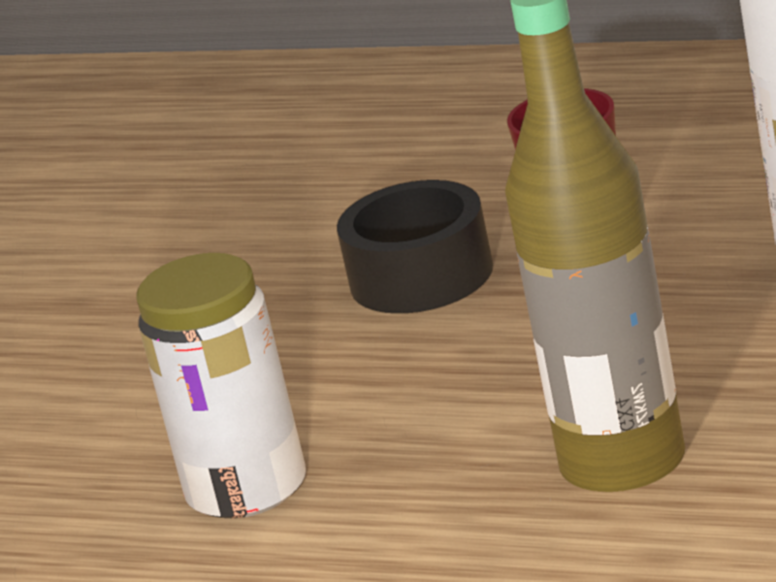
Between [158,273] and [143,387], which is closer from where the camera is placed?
[158,273]

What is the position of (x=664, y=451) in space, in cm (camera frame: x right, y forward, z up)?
(16.1, 167.4, -9.3)

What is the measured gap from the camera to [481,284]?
6.310 ft

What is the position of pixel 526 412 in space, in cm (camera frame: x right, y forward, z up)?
(8.5, 177.2, -7.5)

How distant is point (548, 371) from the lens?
1657 millimetres

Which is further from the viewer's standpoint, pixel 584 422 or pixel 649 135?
pixel 649 135

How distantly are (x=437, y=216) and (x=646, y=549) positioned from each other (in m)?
0.416

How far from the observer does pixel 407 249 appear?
6.188 feet

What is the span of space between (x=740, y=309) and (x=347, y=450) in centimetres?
27.0

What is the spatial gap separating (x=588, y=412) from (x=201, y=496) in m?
0.244

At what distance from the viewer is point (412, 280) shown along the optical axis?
6.225ft

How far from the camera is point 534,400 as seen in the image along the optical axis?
5.850ft

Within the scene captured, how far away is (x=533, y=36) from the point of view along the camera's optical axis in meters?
1.564

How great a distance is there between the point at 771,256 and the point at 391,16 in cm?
50.9

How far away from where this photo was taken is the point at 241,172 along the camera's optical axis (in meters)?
2.149

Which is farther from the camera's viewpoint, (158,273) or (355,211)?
(355,211)

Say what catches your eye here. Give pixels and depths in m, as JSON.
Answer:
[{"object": "bottle", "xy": [588, 274], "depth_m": 1.606}]

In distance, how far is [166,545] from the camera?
67.68 inches
